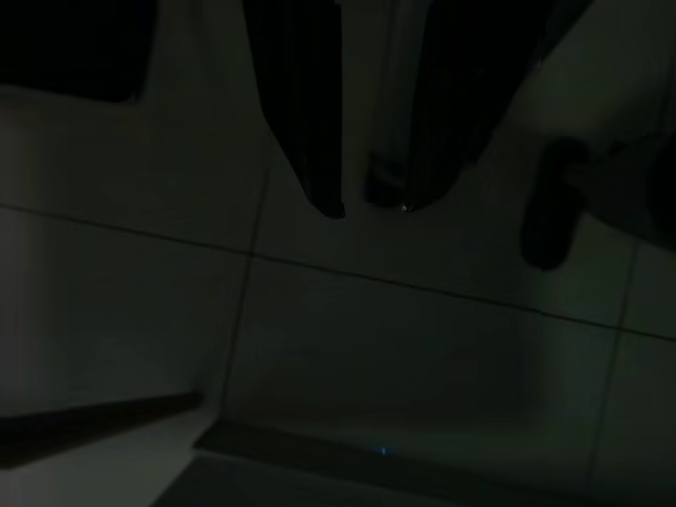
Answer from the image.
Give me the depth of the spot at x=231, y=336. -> 635 millimeters
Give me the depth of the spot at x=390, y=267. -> 615 millimeters
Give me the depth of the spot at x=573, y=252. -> 594 millimeters
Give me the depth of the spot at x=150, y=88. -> 633 millimeters
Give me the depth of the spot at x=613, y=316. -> 595 millimeters
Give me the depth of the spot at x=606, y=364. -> 590 millimeters
